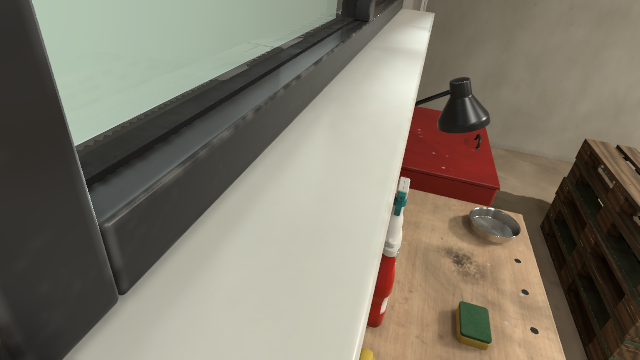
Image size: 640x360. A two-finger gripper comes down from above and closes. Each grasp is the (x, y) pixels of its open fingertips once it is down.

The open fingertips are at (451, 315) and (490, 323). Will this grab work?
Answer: Yes

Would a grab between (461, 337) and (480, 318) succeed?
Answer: No

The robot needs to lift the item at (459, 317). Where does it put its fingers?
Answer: [[452, 326], [492, 347]]

